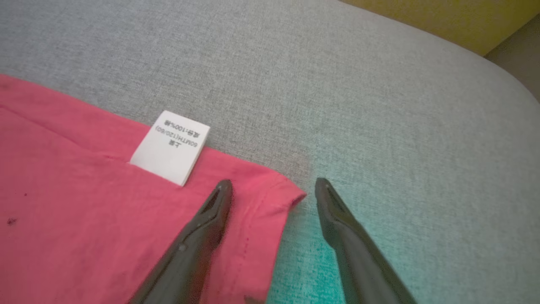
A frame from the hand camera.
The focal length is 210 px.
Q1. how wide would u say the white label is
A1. That'd be about 27 millimetres.

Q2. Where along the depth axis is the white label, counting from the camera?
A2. 99 millimetres.

